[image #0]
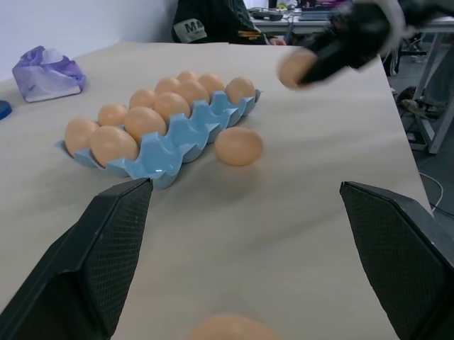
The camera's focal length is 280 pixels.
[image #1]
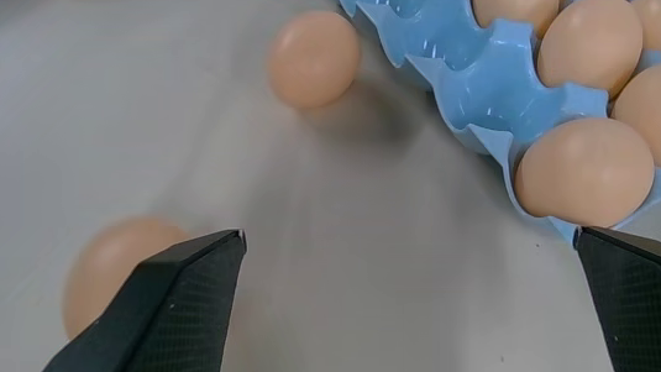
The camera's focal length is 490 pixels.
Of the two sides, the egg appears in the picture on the right.
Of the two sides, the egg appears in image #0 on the left.
